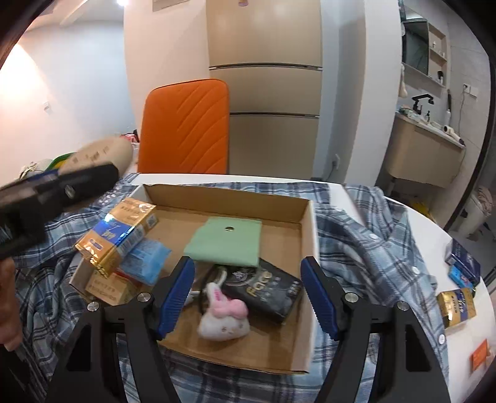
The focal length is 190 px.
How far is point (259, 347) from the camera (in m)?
0.133
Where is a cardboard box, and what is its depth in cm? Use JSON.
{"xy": [276, 349], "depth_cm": 13.1}
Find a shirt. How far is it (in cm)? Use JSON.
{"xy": [376, 260], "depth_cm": 15.7}
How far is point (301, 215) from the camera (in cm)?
23.0
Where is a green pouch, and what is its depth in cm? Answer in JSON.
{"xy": [228, 241], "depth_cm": 19.2}
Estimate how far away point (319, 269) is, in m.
0.095
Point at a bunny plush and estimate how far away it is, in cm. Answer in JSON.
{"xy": [224, 321], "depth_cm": 12.9}
